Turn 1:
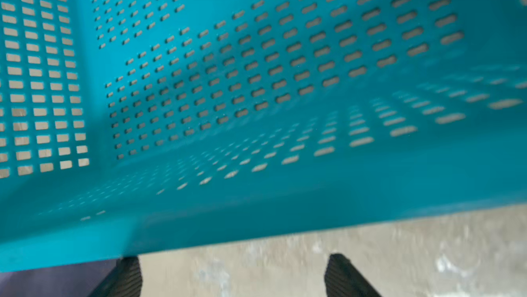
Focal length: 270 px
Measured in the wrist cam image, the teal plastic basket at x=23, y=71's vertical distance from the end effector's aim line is 2.9 cm up.
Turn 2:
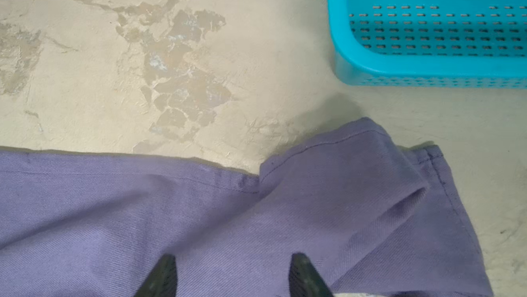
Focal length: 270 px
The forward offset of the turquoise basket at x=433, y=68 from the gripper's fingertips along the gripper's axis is 10.3 cm.
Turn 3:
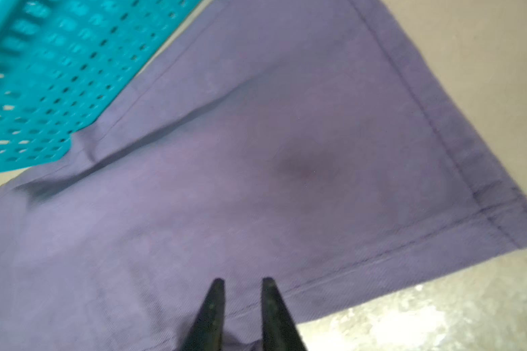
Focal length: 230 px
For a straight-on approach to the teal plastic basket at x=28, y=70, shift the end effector 12.1 cm to the left and 7.5 cm up.
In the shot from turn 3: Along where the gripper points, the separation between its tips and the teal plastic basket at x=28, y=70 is 7.1 cm.
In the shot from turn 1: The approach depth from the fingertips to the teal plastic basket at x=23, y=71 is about 13.3 cm.
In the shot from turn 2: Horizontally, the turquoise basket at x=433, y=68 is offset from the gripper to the right.
